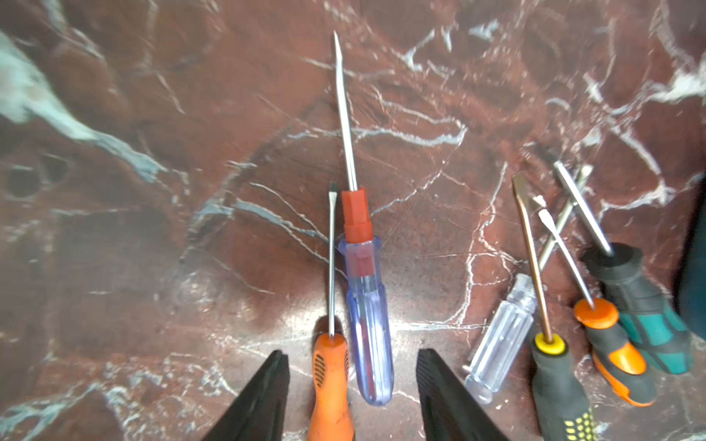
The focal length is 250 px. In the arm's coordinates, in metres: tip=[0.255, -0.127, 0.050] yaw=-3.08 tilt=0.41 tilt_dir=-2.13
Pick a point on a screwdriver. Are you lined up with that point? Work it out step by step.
Screwdriver: at (366, 297)
Going straight down, the gripper lands at: (335, 310)
Error right in the image ≈ 0.014 m
Error up in the image ≈ 0.009 m
Image right, in the arm's axes = (cos(yaw), sin(yaw)) = (cos(-3.08), sin(-3.08)) = (-0.998, -0.062)
Image up, in the arm's axes = (-sin(yaw), cos(yaw)) = (0.062, -0.998)
Move = error right × image right + error up × image up = 0.014 × (-0.998, -0.062) + 0.009 × (0.062, -0.998) = (-0.013, -0.010) m
New position = tip + move = (0.255, -0.127) + (-0.013, -0.010) = (0.242, -0.137) m
Distance to move = √((-0.013)² + (-0.010)²) = 0.016 m
Lined up (within 0.02 m)? 0.016 < 0.02, so yes
